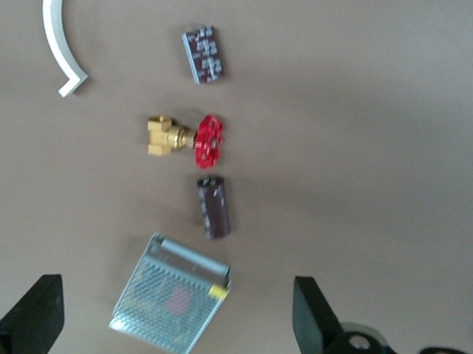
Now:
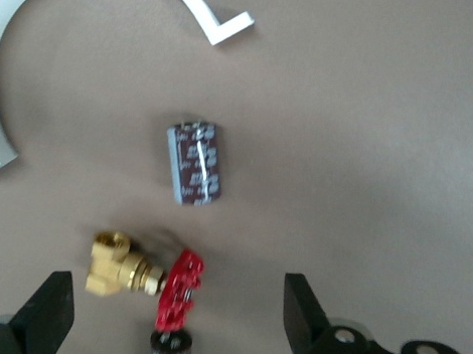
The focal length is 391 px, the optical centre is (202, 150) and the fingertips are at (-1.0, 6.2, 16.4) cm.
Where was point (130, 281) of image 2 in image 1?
[175, 142]
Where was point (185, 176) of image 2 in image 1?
[198, 63]
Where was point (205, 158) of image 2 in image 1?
[209, 49]
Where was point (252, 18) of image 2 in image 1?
out of view
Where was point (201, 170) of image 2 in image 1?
[207, 57]
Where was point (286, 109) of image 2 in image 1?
[260, 7]
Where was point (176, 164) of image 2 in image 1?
[191, 57]
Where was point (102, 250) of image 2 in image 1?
[154, 125]
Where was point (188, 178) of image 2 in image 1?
[200, 64]
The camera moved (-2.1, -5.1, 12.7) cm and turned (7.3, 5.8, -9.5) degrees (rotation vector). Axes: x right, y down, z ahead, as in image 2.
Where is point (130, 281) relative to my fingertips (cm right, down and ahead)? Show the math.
Same point in image 1: (175, 142)
Lens distortion: small
Corrected for the turn = (175, 142) rotated by (-7.3, -5.8, 9.5) degrees = (132, 184)
Parallax in y = 184 − 281 = -97 px
Pixels from centre = 184 − 150 = 34 px
Depth = (focal length × move down − pixels from centre × move ahead) ÷ parallax = (391 × (-5.1) − 34 × 12.7) ÷ (-97) = (-1994.1 − 431.8) ÷ (-97) = -2425.9 ÷ (-97) = 25.0 cm
Right of the camera = (x − centre x) × depth ÷ focal length = (130 − 202) × 25.0 ÷ 391 = -4.6 cm
Down from the camera = (y − centre y) × depth ÷ focal length = (281 − 150) × 25.0 ÷ 391 = 8.4 cm
From the fingertips = (right, down, depth) − fingertips = (-4.6, 8.4, 25.0) − (-1.0, 6.2, 16.4) = (-3.6, 2.2, 8.6) cm
Between the fingers? no
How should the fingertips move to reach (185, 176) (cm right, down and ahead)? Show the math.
Same point in image 1: (198, 63)
Lens distortion: small
Corrected for the turn = (198, 63) rotated by (-7.3, -5.8, 9.5) degrees = (169, 111)
Parallax in y = 111 − 176 = -65 px
Pixels from centre = 111 − 150 = -39 px
Depth = (focal length × move down − pixels from centre × move ahead) ÷ parallax = (391 × (-5.1) − (-39) × 12.7) ÷ (-65) = (-1994.1 − (-495.3)) ÷ (-65) = -1498.8 ÷ (-65) = 23.1 cm
Right of the camera = (x − centre x) × depth ÷ focal length = (185 − 202) × 23.1 ÷ 391 = -1.0 cm
Down from the camera = (y − centre y) × depth ÷ focal length = (176 − 150) × 23.1 ÷ 391 = 1.5 cm
From the fingertips = (right, down, depth) − fingertips = (-1.0, 1.5, 23.1) − (-1.0, 6.2, 16.4) = (0.0, -4.7, 6.7) cm
Between the fingers? no
